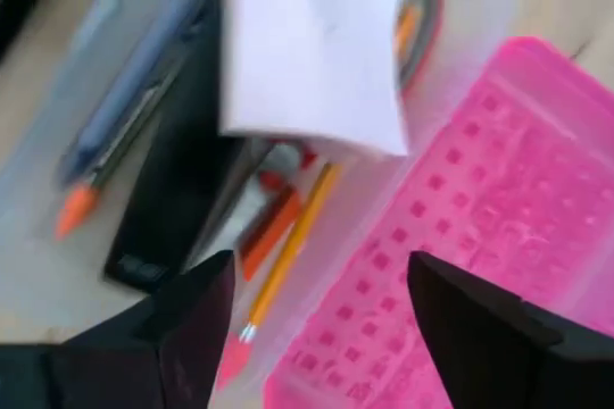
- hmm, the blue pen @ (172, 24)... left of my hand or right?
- left
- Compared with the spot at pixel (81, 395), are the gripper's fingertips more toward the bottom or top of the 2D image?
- top
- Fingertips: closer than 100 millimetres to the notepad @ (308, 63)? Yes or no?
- yes
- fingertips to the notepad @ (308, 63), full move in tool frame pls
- left: 4 millimetres; up: 57 millimetres; forward: 34 millimetres
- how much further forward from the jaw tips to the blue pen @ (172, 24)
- about 81 millimetres
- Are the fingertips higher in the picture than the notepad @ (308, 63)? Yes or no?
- no
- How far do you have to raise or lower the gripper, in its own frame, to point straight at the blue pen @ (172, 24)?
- up: 74 millimetres
